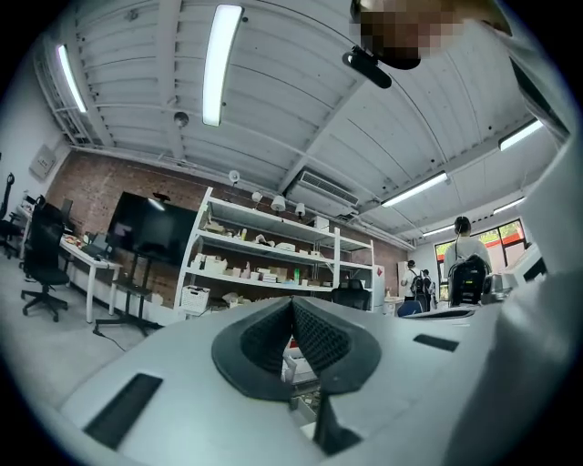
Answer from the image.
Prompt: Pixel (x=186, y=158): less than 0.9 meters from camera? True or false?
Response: False.

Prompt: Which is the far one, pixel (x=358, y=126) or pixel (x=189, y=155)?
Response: Pixel (x=189, y=155).

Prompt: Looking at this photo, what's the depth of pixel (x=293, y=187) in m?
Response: 2.33 meters.

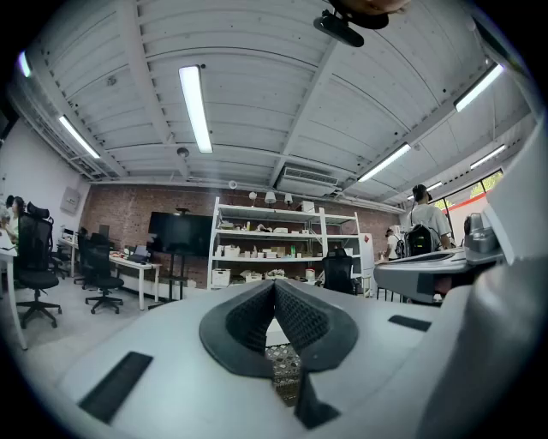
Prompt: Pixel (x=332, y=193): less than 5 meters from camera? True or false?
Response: True.

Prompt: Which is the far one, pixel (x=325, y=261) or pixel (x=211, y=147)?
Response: Pixel (x=325, y=261).

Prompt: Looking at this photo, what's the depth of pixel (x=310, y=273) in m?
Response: 2.18 meters.

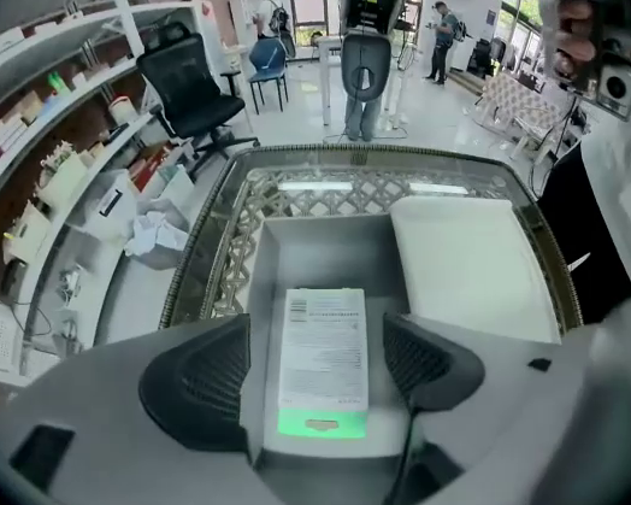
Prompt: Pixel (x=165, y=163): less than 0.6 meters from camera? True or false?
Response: False.

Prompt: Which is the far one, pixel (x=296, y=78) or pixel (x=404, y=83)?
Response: Pixel (x=296, y=78).

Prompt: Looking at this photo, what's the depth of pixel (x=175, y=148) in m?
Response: 1.12 meters.

